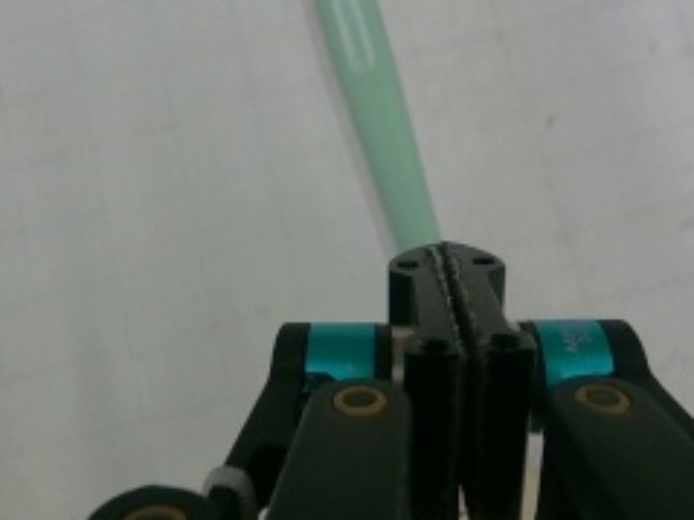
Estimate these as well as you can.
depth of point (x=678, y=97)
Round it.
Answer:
approximately 17cm
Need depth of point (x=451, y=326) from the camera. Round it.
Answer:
approximately 8cm
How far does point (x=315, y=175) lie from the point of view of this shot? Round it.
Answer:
approximately 17cm
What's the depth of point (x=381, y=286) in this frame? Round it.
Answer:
approximately 17cm
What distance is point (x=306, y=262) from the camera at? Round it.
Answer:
approximately 17cm
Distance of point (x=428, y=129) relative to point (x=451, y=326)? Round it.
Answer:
approximately 10cm
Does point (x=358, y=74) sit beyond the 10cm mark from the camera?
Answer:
yes
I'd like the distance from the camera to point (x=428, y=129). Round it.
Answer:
approximately 17cm
